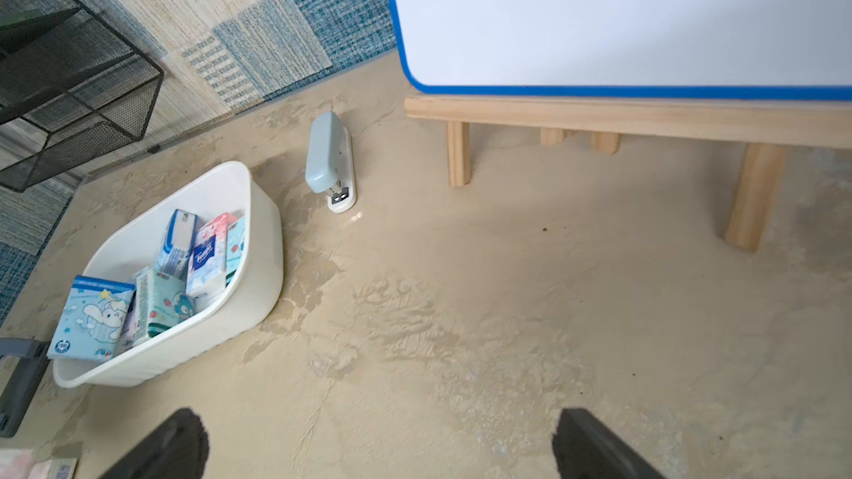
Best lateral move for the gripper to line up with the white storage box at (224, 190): left.
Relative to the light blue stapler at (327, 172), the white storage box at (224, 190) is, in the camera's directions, 5 inches to the left, 0 inches down and 3 inches forward.
